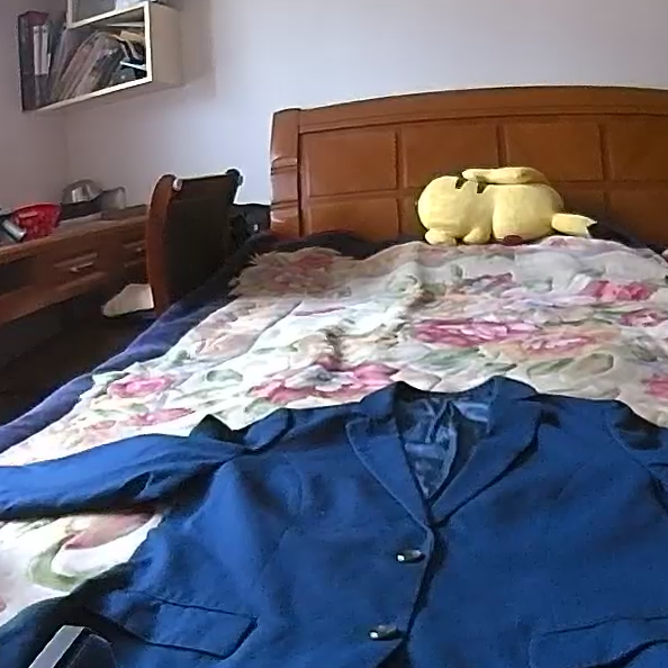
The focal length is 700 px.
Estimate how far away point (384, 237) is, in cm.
200.3
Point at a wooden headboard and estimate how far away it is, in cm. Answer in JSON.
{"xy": [647, 160], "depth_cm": 182.3}
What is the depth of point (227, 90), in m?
2.062
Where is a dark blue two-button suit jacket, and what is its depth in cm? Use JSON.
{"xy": [409, 622], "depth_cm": 44.3}
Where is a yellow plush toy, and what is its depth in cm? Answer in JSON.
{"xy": [490, 206], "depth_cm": 172.2}
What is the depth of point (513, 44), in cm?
187.0
